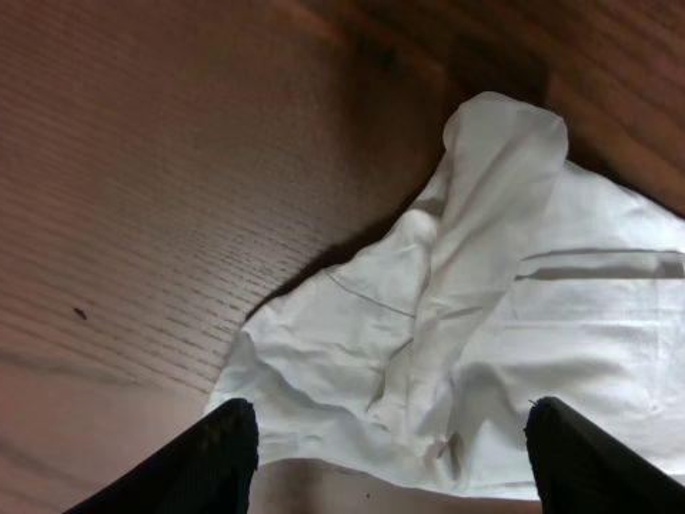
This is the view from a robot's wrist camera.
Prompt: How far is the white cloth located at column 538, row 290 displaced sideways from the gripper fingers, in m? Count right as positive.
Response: 0.067

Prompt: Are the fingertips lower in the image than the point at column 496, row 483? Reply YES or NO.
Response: NO

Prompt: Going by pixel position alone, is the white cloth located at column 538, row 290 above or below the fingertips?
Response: above

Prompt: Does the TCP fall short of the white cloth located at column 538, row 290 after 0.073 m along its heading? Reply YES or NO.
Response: YES

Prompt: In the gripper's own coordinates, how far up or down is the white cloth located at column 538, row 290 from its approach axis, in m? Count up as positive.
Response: -0.035

